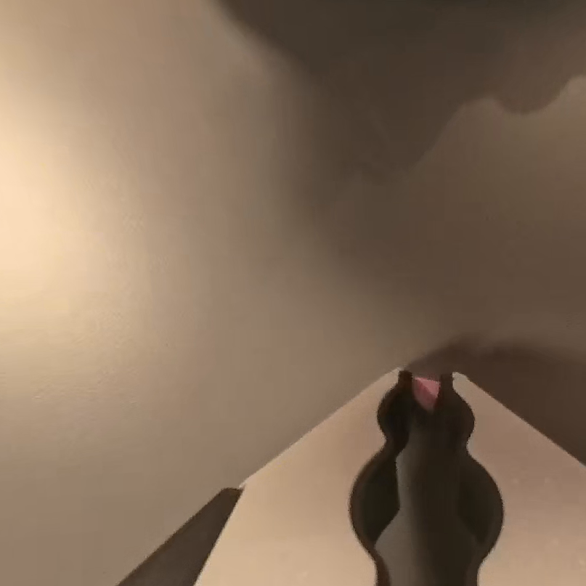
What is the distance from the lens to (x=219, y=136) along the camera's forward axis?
20.1 centimetres

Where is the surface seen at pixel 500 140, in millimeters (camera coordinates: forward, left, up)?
(185, -65, 44)

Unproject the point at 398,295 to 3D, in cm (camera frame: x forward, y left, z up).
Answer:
(16.5, -3.0, -0.2)

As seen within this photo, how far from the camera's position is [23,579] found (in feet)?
0.472

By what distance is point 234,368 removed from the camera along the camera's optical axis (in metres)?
0.162

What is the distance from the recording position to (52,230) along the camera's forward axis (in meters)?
0.192

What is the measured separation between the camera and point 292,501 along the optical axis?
91mm

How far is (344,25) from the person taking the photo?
0.216m

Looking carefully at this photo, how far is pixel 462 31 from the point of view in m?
0.208

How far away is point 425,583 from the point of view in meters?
0.125

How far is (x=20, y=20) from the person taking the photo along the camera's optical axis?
0.233 metres

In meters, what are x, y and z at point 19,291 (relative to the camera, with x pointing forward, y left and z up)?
(0.184, 0.069, -0.004)
